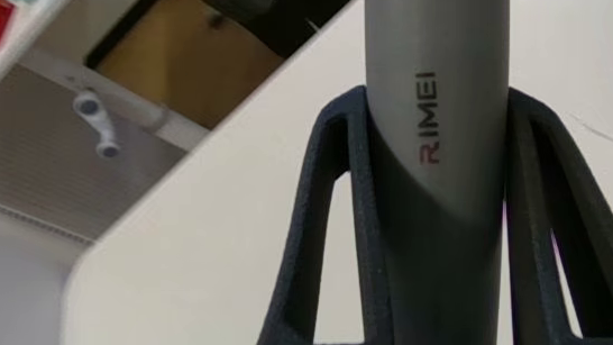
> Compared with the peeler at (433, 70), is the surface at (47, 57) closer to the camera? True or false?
false
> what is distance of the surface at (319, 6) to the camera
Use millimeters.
2057 mm, roughly.
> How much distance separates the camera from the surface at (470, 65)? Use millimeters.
Somewhere near 107 mm.
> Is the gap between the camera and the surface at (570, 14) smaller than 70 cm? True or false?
true
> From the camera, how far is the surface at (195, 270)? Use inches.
Roughly 19.6 in.
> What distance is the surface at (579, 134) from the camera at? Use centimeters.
I'd estimate 31.2 cm.
